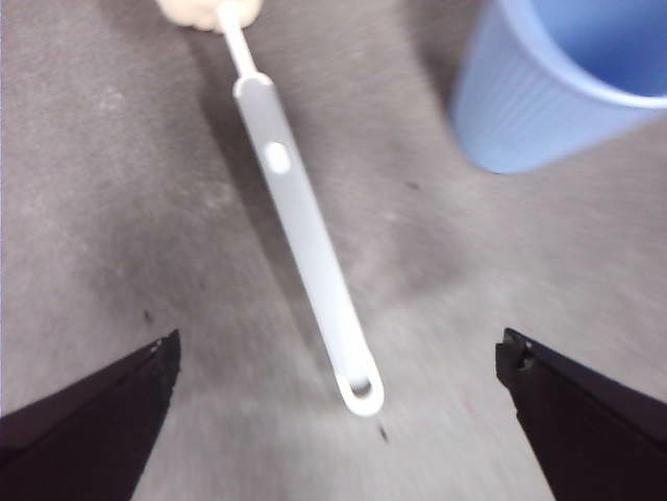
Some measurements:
more distant of the cup at (552,85) / the spot at (105,90) - the spot at (105,90)
distance camera to the grey handle at (302,240) - 22 cm
the spot at (39,86) distance from viewpoint - 24 cm
dist the spot at (105,90) to the grey handle at (302,240) - 13 cm
depth to the spot at (101,65) - 25 cm
measured distance the spot at (337,344) to the cup at (552,85) - 14 cm
the spot at (101,65) ↔ the spot at (39,86) distance - 3 cm
